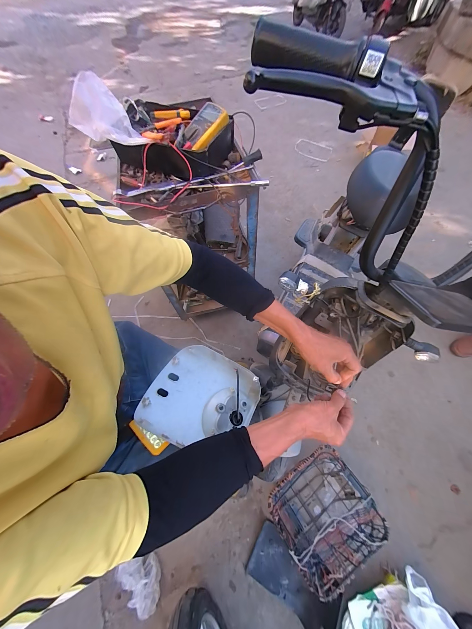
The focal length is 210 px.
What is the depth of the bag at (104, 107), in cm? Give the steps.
Endpoints: (81, 71), (139, 145)
Real span ≈ 24.6 cm
Apparent span = √((139 - 81)² + (145 - 71)²) = 94 px
Distance from the camera = focal length · real span / apparent span = 210 · 24.6 / 94 = 55.0 cm
